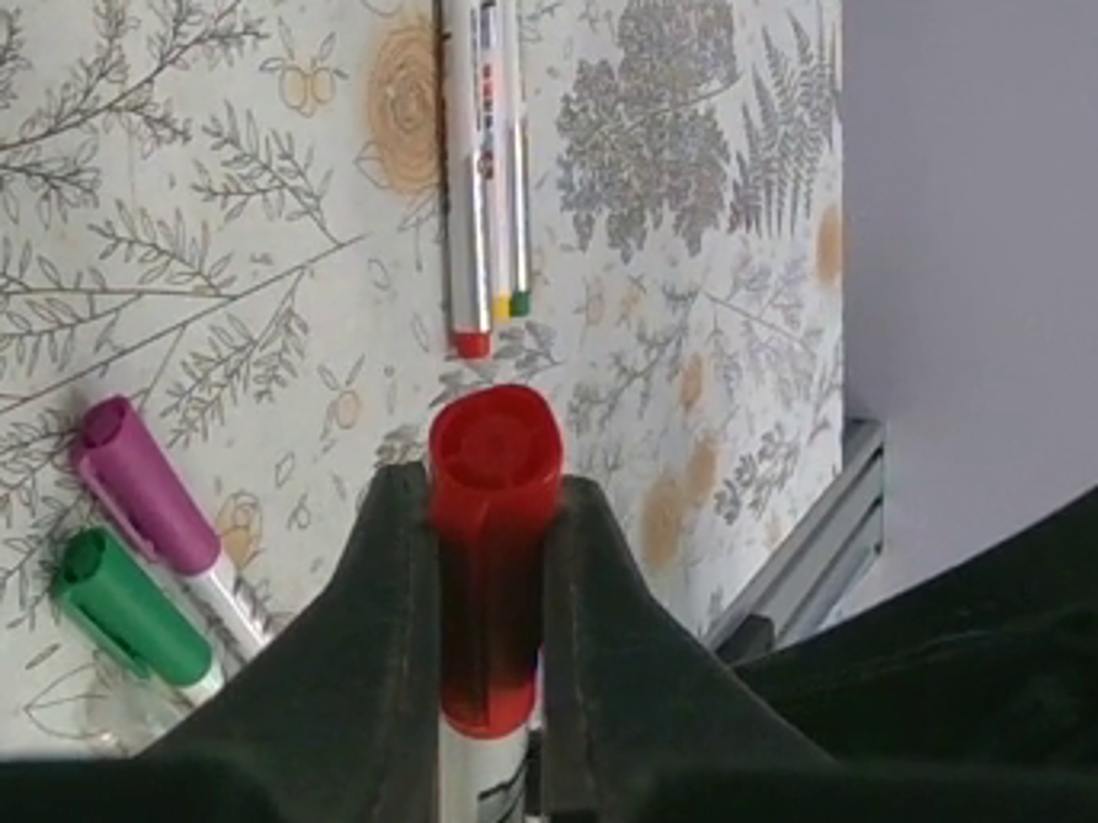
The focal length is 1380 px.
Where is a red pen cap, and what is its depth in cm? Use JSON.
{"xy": [494, 453], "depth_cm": 12.5}
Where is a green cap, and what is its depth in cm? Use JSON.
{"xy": [97, 584], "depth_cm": 24.8}
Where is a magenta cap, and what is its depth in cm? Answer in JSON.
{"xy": [126, 472], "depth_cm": 25.2}
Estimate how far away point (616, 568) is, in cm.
11.2
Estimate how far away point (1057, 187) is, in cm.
68.7
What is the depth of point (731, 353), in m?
0.557
